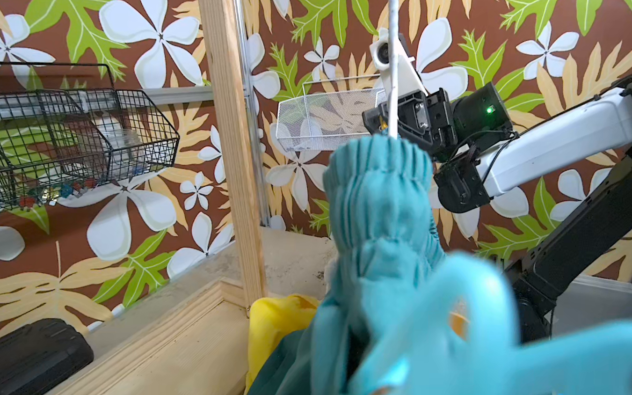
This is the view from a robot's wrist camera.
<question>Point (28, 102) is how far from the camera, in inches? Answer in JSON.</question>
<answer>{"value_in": 22.3}</answer>
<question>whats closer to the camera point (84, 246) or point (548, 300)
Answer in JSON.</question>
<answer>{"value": "point (548, 300)"}</answer>
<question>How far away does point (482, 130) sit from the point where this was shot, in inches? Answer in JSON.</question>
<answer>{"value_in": 15.0}</answer>
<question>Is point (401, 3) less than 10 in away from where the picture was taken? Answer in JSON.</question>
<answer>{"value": false}</answer>
